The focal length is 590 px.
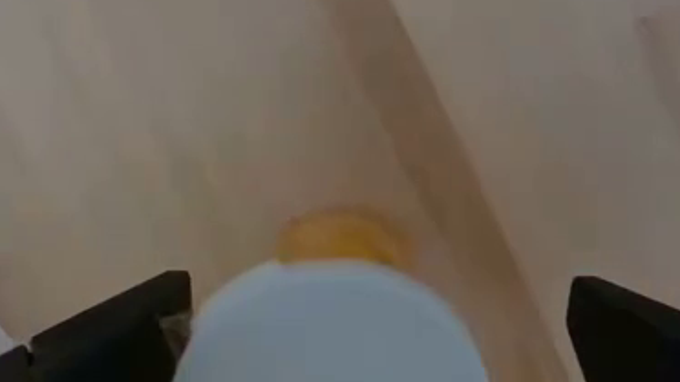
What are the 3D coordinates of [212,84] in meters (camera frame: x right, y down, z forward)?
(-0.030, -0.025, 0.141)

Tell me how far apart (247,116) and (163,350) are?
0.215 ft

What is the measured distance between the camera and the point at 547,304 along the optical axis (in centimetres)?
14.7

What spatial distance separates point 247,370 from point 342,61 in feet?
0.267

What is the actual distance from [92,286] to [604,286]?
118 mm

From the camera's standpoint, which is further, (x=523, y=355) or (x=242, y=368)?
(x=523, y=355)

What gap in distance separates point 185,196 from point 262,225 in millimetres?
20

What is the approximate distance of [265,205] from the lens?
14.4cm

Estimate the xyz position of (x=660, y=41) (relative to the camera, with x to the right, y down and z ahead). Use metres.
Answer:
(0.075, -0.035, 0.138)

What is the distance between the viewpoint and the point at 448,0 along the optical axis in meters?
0.137

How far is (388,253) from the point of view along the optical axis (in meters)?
0.145

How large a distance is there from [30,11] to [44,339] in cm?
9.4

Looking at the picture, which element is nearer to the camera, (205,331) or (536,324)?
(205,331)

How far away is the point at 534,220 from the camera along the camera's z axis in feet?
0.472

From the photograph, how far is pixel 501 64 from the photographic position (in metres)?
0.139

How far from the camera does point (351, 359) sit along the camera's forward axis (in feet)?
0.263

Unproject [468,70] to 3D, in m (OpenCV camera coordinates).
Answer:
(0.030, -0.028, 0.139)

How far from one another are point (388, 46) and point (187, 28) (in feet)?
0.155

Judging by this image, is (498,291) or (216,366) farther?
(498,291)

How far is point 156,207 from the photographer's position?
0.145m

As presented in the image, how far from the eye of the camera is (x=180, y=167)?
0.471 feet
